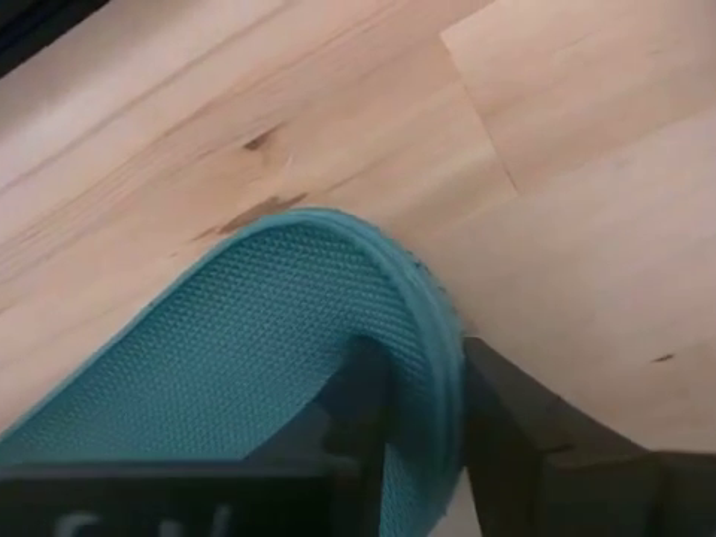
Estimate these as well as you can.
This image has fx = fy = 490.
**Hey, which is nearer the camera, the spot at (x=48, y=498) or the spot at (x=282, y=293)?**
The spot at (x=48, y=498)

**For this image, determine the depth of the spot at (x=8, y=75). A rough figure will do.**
159 millimetres

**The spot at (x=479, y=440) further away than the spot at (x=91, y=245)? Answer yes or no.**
No

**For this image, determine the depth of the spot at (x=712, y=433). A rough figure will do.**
99 millimetres

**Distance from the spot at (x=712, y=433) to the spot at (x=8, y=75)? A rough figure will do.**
221 millimetres

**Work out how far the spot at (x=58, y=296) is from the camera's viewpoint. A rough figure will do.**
151 millimetres

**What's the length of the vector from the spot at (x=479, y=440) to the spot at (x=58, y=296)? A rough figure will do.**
133 millimetres

